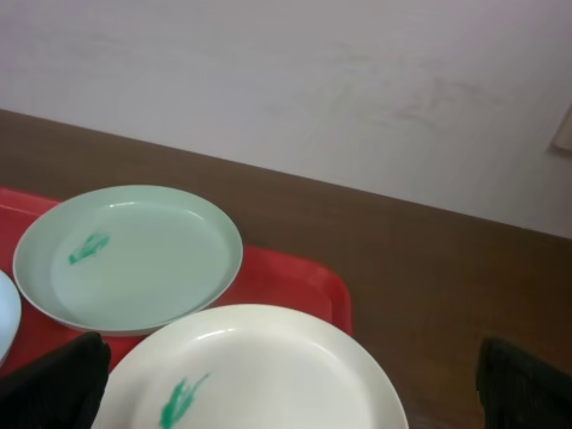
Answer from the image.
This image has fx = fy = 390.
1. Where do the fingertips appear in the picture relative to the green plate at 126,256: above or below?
below
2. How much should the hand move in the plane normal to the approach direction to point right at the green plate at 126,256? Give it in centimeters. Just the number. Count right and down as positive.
-15.5, +11.7
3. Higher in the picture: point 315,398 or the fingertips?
the fingertips
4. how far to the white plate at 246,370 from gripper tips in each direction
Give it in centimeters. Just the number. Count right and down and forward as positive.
-3.2, +14.8, +13.5
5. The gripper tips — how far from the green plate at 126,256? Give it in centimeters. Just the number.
31.0
